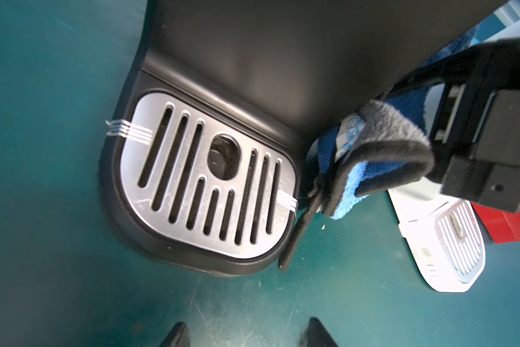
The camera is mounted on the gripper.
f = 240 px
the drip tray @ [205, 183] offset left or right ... left: 0.9 inches
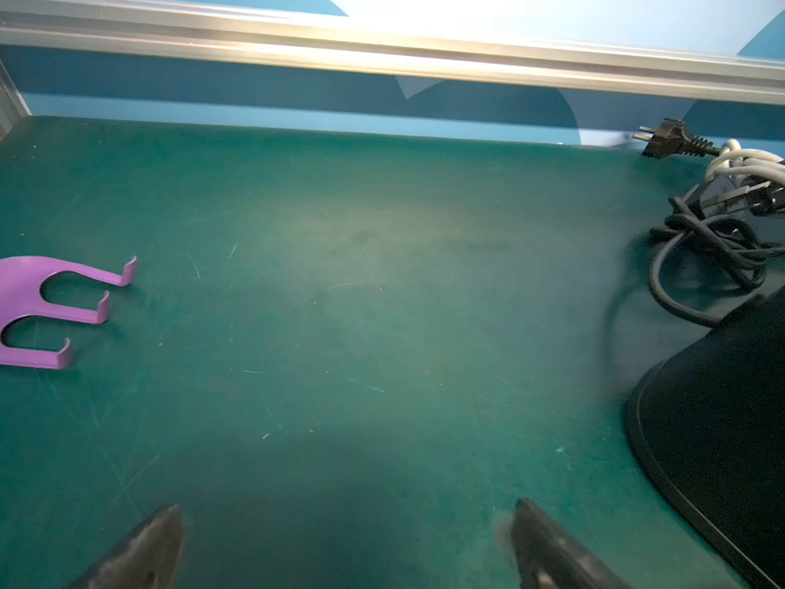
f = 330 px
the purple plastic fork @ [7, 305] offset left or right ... left: 7.5 inches
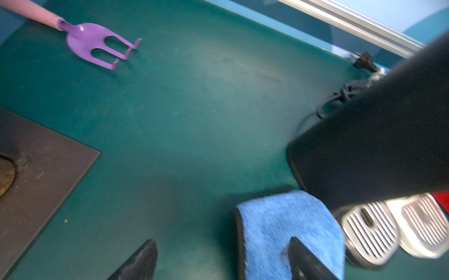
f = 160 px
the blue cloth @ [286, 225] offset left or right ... right: 2.7 inches
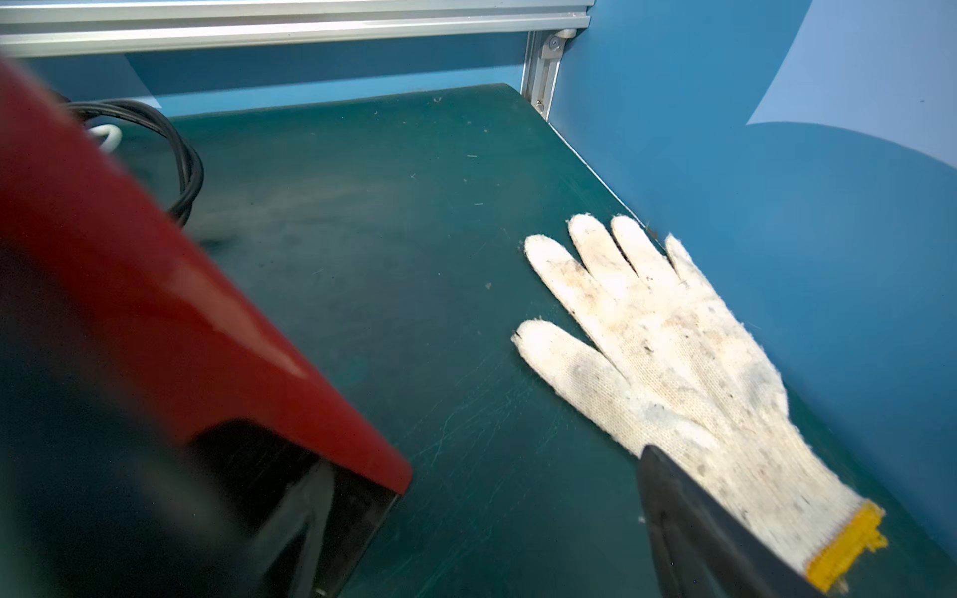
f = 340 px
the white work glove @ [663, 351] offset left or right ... right: 4.8 inches
